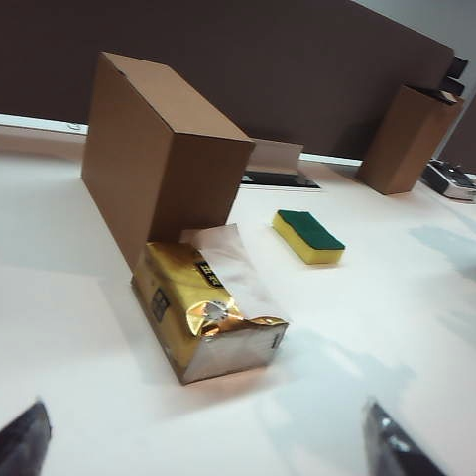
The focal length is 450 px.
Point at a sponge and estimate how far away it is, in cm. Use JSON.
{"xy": [308, 236], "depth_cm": 66.8}
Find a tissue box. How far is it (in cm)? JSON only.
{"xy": [207, 318], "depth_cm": 38.0}
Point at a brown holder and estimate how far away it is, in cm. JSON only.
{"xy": [411, 139], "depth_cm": 103.0}
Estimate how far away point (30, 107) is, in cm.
68.3
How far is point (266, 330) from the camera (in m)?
0.409
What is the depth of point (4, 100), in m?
0.658
